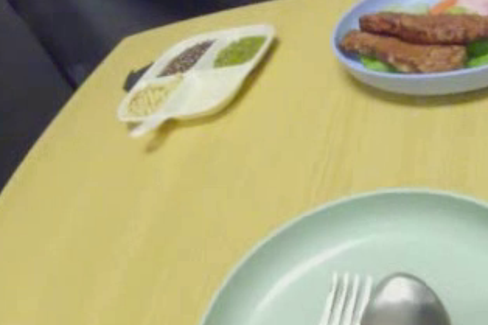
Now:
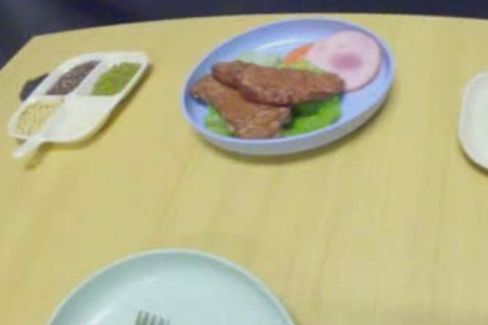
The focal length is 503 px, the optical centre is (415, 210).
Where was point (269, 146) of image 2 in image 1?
[454, 81]
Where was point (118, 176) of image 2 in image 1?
[269, 137]
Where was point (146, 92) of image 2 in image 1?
[279, 60]
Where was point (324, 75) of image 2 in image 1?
[487, 16]
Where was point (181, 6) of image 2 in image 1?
out of view
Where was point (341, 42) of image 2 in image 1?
out of view
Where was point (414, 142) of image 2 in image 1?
out of view
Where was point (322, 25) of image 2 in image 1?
out of view
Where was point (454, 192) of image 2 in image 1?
out of view
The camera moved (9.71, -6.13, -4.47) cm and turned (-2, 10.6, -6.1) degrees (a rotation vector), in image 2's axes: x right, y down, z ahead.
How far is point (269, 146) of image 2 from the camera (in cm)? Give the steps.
Match in image 1: (454, 81)
Lens distortion: too large to triangulate
Estimated depth ≈ 39.4 cm
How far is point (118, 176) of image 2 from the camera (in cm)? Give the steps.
Match in image 1: (269, 137)
Lens distortion: too large to triangulate
Estimated depth ≈ 41.3 cm
